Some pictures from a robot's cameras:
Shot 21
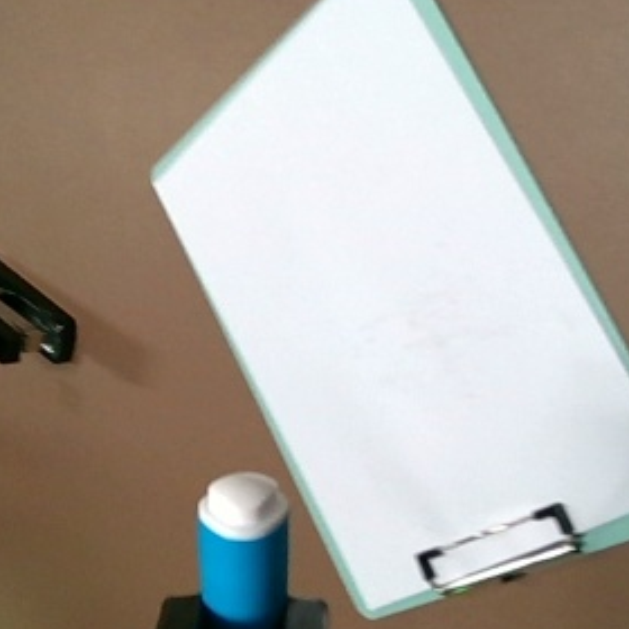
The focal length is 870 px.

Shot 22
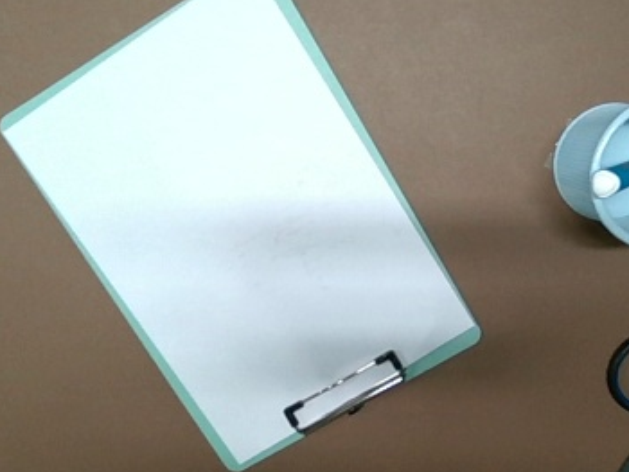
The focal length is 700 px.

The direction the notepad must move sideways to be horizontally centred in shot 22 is right.
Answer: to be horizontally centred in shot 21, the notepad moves left.
